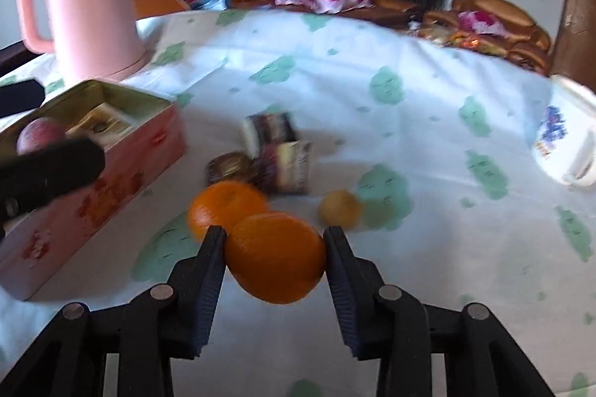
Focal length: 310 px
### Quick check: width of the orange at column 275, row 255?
Around 1.5 inches across.

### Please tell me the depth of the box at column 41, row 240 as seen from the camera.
The camera is 5.7 inches from the box at column 41, row 240.

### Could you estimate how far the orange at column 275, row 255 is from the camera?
The camera is 4.0 inches from the orange at column 275, row 255.

